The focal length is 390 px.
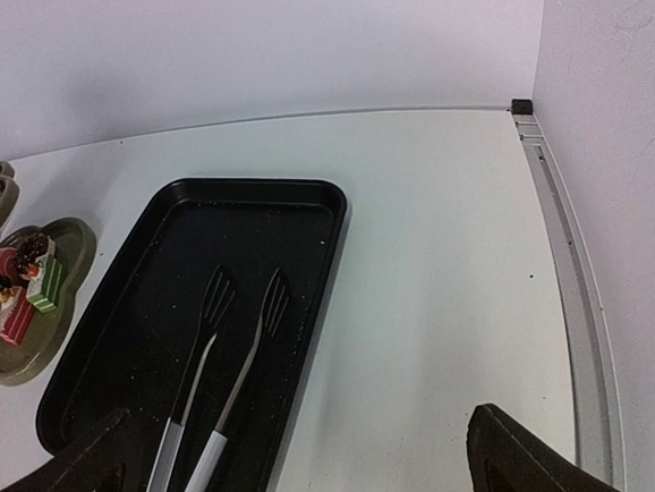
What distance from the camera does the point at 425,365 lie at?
29.0 cm

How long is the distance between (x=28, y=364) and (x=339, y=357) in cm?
33.6

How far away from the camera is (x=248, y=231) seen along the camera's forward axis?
411 mm

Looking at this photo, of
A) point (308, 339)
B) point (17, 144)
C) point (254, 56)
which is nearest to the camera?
point (308, 339)

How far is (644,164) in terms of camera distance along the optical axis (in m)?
0.229

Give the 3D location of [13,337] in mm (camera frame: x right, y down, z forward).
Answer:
(-371, 112, 348)

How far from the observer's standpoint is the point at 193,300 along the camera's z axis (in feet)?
1.200

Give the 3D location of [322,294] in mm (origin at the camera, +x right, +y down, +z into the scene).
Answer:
(-4, 40, 323)

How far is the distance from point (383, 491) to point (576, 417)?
164 millimetres

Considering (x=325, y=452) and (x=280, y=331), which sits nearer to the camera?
(x=325, y=452)

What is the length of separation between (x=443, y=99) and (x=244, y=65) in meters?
0.289

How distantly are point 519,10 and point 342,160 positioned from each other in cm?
30.5

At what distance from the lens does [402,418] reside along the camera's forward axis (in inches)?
10.51

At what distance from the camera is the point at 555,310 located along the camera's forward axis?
294 millimetres

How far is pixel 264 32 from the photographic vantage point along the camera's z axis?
1.526ft

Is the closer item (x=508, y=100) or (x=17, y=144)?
(x=508, y=100)

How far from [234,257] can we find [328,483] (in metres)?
0.237

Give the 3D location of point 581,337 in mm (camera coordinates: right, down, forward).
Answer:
(225, 81, 288)

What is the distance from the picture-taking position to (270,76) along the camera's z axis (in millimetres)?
520

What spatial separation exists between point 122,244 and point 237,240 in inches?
5.34

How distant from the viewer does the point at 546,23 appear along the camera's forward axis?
0.382 m

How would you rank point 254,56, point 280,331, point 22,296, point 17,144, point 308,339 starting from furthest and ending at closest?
point 17,144 → point 254,56 → point 22,296 → point 280,331 → point 308,339
